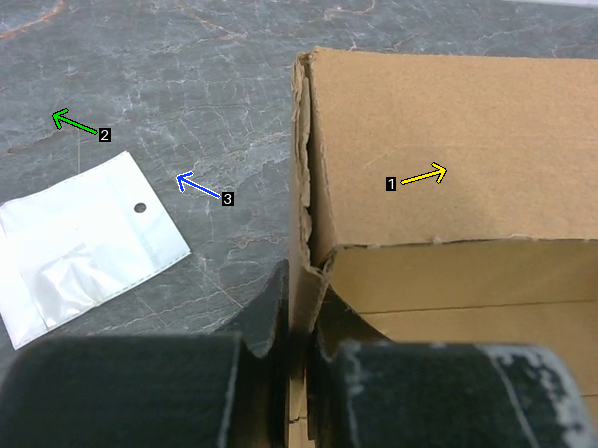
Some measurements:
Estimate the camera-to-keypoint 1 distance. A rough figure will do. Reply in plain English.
That's 7 centimetres.
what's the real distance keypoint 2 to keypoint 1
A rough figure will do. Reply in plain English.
Best guess: 30 centimetres.
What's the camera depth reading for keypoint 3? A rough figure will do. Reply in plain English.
Around 27 centimetres.
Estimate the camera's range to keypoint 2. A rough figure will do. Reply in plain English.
27 centimetres from the camera.
